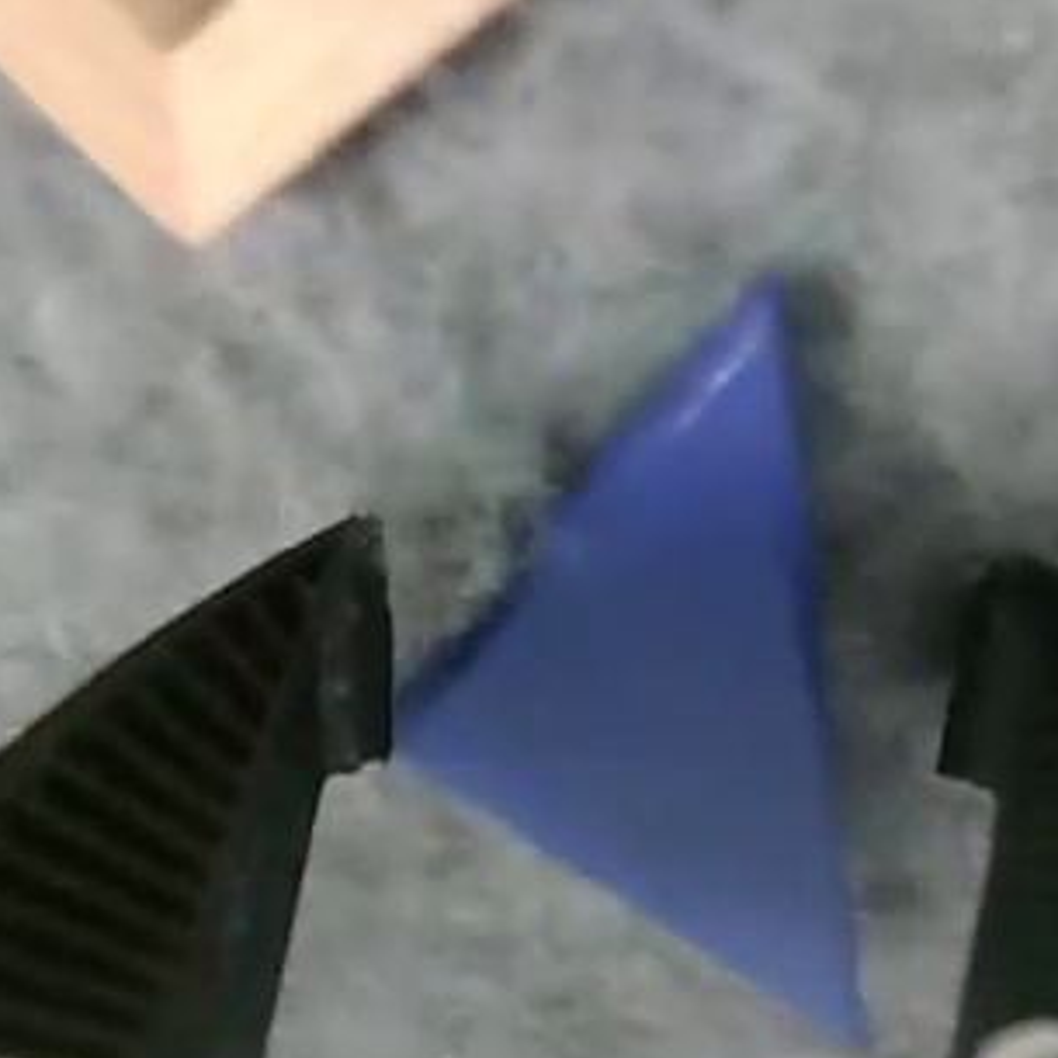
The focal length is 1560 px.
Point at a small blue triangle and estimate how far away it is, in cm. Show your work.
Location: (705, 709)
Opposite edges: (398, 704), (819, 661)
Size in pixels = √((819 − 398)² + (704 − 661)²) = 423 px
True size ≈ 3.5 cm
Distance from the camera = focal length × true size / size in pixels = 1560 × 3.5 / 423 = 12.9 cm
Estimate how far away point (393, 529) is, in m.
0.12
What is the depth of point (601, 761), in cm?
12.3
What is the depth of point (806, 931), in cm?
12.7
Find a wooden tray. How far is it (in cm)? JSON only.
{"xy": [202, 15], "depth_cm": 9.6}
